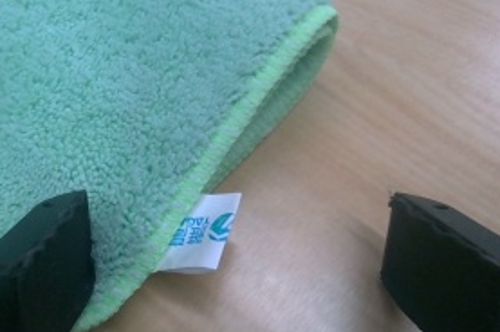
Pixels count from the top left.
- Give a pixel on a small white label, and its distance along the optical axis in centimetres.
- x=203, y=231, 9 cm
